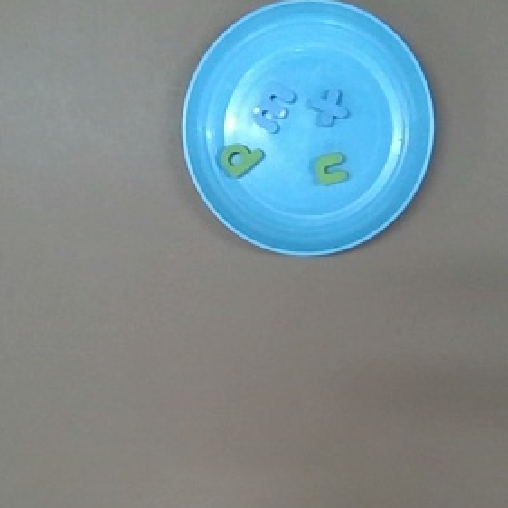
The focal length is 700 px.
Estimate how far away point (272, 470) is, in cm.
63.7
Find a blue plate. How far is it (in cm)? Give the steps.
Position in the image: (308, 114)
Opposite edges: (183, 126), (432, 126)
Span in the image = 432 - 183 = 249 px
Actual span ~ 19.8 cm
Depth = focal length * actual span / span in the image = 700 * 19.8 / 249 = 55.7 cm
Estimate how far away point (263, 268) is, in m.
0.604
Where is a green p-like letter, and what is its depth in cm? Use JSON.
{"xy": [235, 159], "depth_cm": 58.1}
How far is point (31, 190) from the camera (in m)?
0.605
